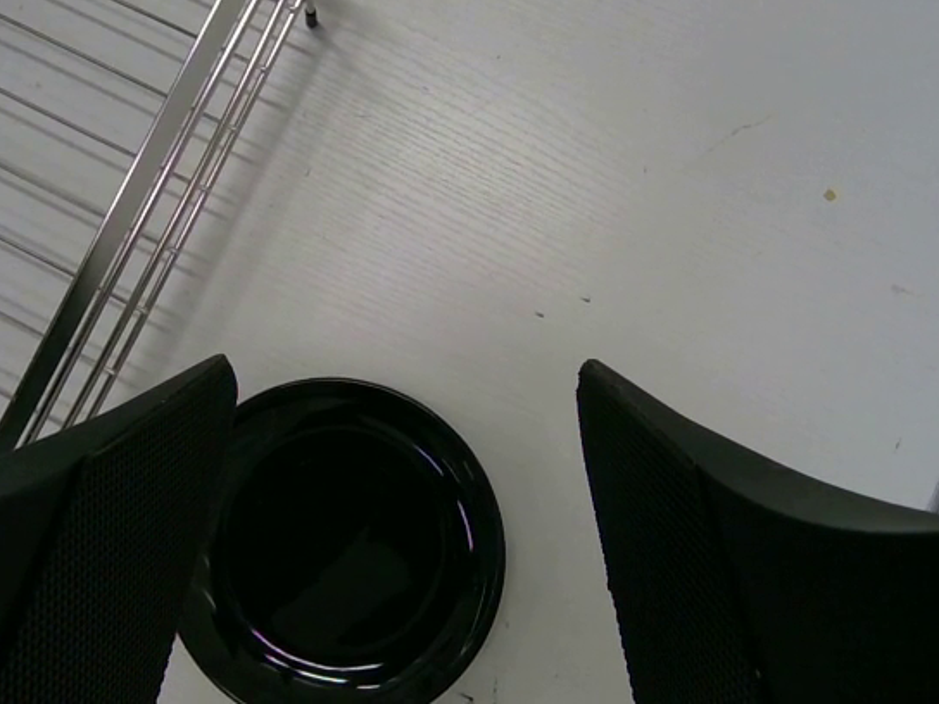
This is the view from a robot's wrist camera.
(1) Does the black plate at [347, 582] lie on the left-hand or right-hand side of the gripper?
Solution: left
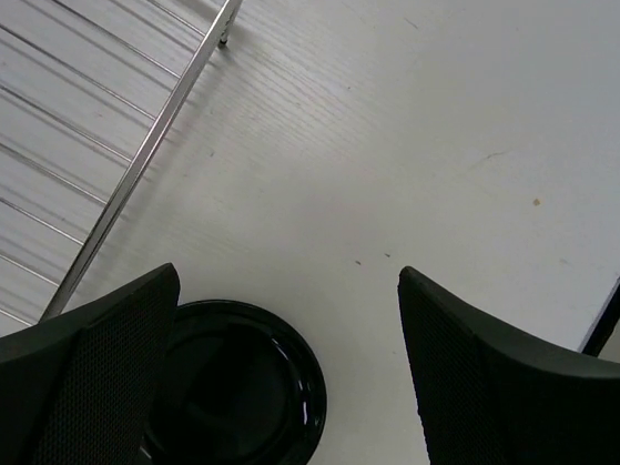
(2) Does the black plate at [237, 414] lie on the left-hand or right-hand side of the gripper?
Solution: left
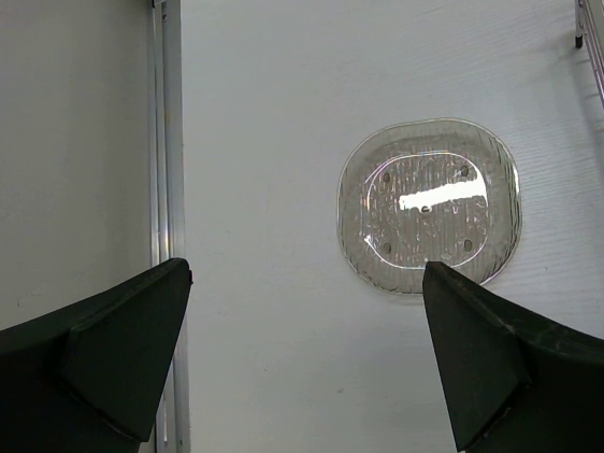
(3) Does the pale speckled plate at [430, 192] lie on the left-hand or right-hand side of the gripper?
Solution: right
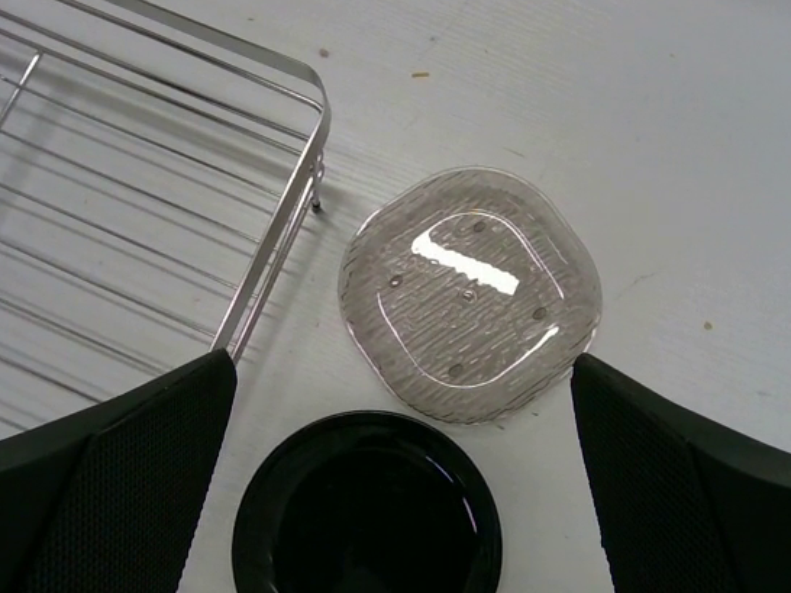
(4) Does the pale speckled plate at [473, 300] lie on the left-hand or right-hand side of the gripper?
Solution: right
